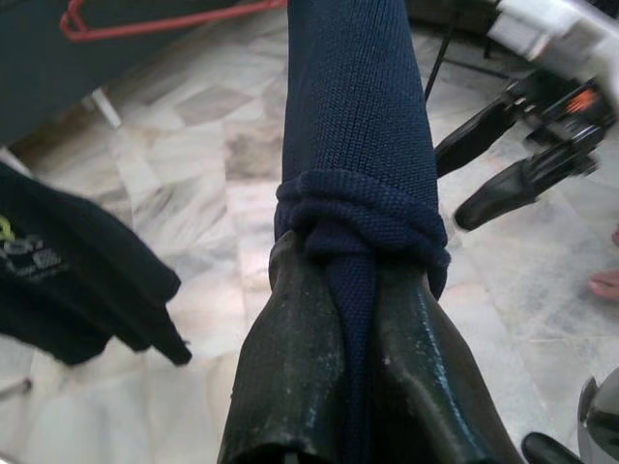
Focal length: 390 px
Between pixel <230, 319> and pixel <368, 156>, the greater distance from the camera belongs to pixel <230, 319>.
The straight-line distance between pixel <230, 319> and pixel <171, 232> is 0.374 metres.
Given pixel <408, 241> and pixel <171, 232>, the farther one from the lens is pixel <171, 232>.
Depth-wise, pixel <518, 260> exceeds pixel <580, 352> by 0.146 metres.
